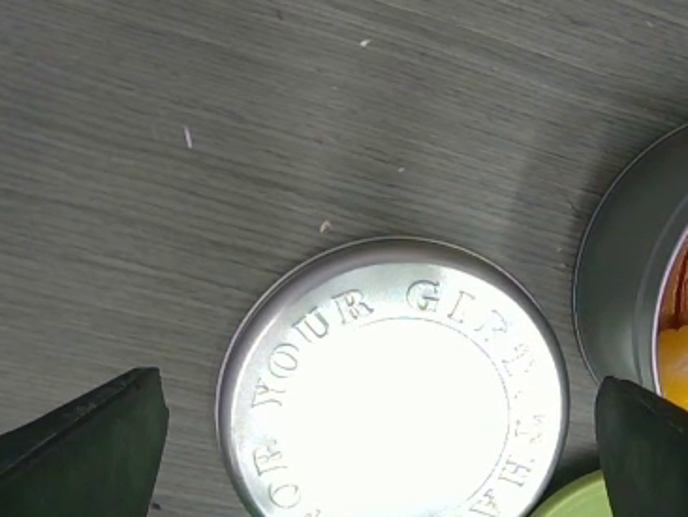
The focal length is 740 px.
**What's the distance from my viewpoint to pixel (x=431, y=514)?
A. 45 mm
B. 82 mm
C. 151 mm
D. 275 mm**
D

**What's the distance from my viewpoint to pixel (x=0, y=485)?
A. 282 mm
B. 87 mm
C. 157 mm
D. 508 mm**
B

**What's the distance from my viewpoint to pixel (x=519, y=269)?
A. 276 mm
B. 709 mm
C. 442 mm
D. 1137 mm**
A

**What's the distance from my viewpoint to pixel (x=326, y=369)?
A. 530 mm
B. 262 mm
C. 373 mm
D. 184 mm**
B

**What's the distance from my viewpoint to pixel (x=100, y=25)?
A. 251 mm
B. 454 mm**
A

